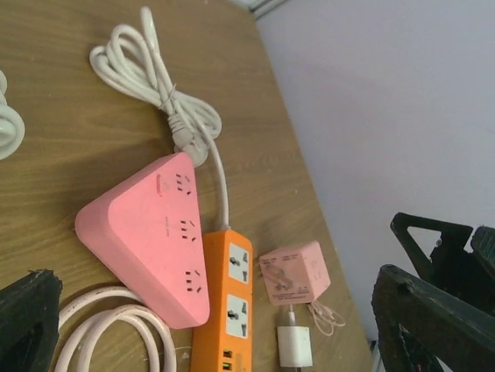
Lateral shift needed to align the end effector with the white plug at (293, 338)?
Right: 0.092 meters.

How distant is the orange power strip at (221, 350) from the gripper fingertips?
Approx. 0.220 meters.

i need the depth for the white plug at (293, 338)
Approx. 0.393 meters.

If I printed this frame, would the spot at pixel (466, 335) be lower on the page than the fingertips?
Yes.

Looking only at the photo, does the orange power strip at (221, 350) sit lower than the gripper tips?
Yes.

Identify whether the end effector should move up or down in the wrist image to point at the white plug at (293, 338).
Down.

